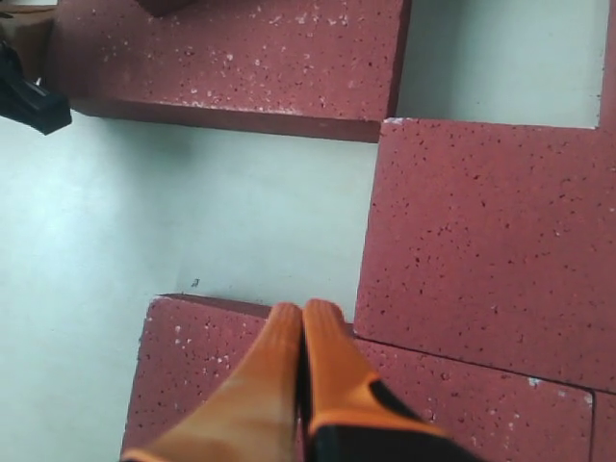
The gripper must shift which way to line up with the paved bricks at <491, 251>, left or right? right
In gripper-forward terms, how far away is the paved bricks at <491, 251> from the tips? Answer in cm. ~11.0 cm
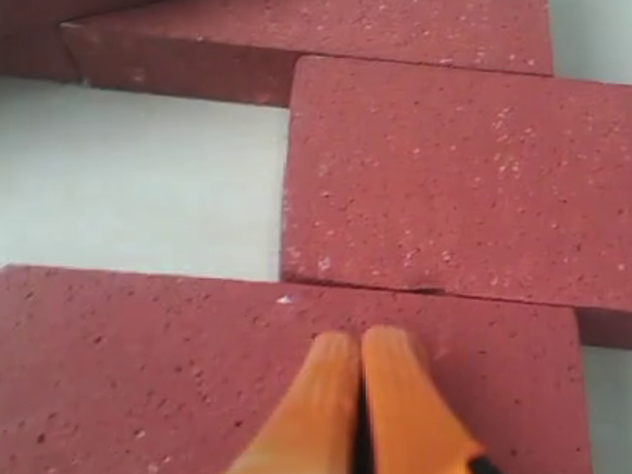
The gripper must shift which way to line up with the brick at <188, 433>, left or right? left
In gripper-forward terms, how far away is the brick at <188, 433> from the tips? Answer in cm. ~12.5 cm
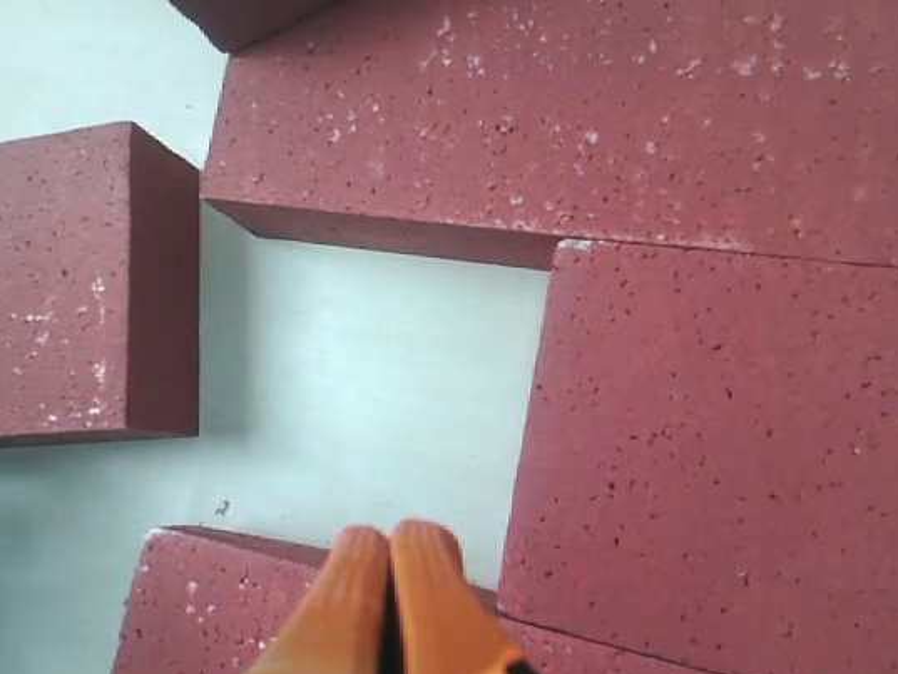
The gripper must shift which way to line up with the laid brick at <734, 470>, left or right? right
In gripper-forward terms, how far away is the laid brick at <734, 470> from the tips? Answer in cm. ~10.6 cm
